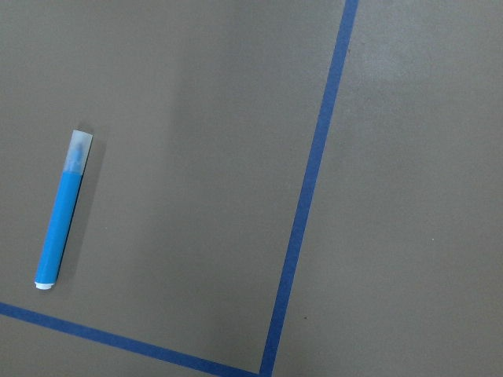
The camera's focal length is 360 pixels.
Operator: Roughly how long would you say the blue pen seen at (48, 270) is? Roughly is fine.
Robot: 13 centimetres or so.
